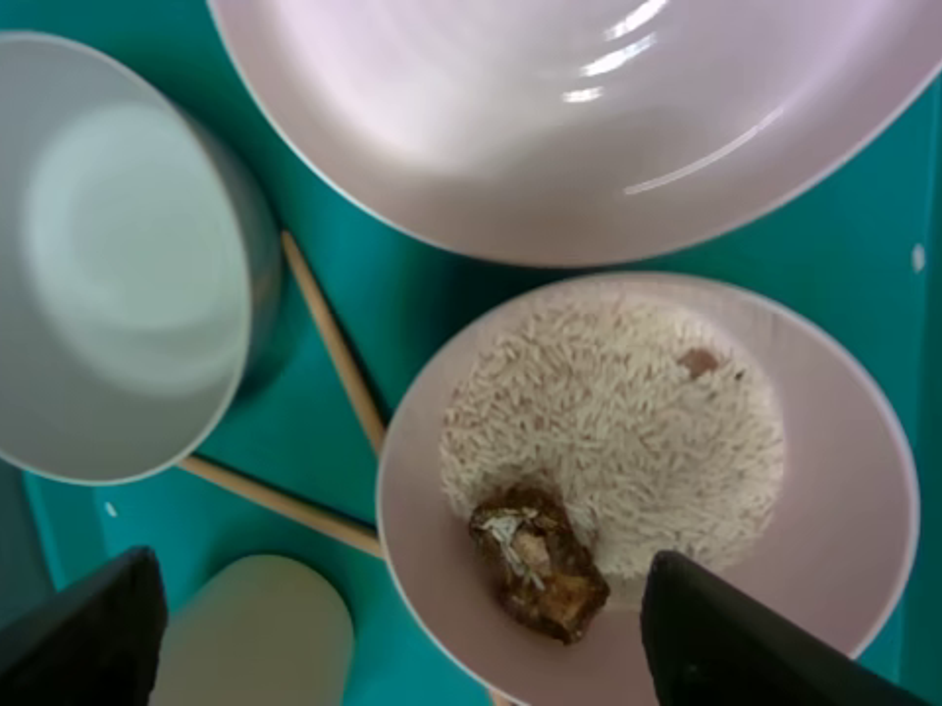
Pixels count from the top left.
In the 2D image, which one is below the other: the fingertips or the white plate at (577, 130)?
The fingertips appear below the white plate at (577, 130) in the 2D image.
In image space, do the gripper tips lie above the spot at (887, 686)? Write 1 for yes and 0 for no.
1.
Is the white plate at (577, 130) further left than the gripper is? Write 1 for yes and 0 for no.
0
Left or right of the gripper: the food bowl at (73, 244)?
Left!
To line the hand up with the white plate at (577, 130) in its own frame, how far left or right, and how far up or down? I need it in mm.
The gripper should go 46 millimetres to the right and 54 millimetres up.
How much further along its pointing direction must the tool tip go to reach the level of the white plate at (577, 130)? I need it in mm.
106 millimetres ahead.
